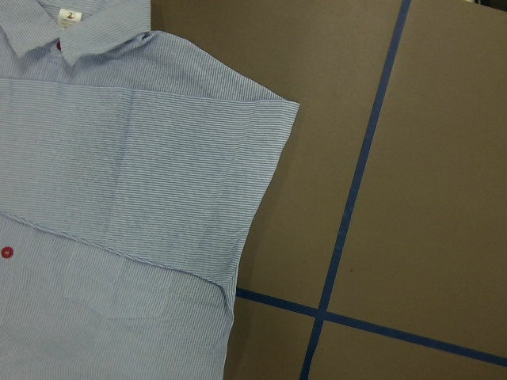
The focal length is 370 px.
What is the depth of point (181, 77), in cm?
42.1
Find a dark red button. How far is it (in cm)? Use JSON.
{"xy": [8, 251], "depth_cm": 40.3}
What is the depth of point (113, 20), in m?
0.409
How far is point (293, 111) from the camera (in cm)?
41.7
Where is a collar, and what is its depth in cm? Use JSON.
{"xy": [109, 25], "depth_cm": 40.7}
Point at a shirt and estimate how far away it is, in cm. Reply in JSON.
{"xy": [141, 146], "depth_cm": 41.3}
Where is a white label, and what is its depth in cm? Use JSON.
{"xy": [69, 17], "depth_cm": 42.0}
